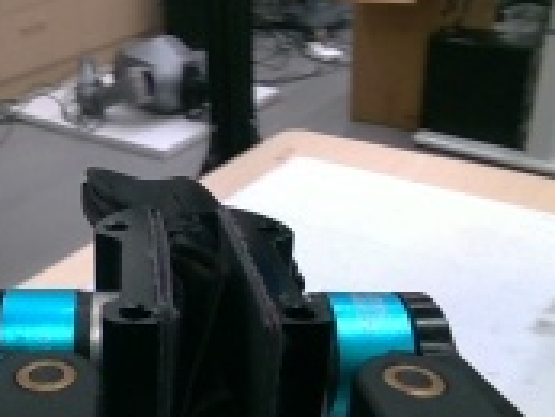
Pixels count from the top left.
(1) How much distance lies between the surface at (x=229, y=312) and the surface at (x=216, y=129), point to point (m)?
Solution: Around 1.56m.
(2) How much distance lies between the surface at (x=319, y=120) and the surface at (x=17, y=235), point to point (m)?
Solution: Around 1.20m.
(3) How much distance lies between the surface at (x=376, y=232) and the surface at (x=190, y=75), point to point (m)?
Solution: Around 2.01m.
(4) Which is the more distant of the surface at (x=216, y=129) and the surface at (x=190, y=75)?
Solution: The surface at (x=190, y=75).
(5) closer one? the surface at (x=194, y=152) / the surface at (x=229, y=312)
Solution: The surface at (x=229, y=312).
